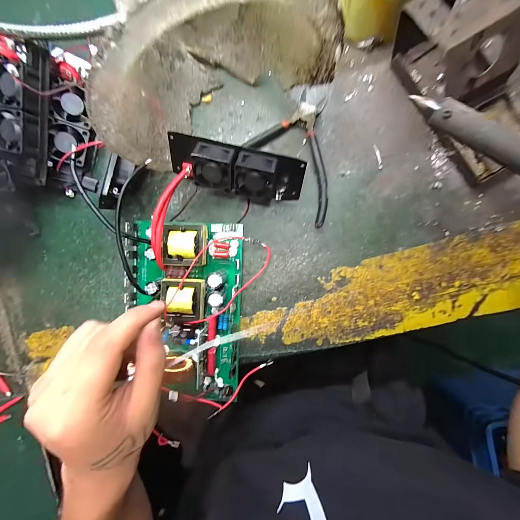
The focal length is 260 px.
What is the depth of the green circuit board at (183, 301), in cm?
29.0
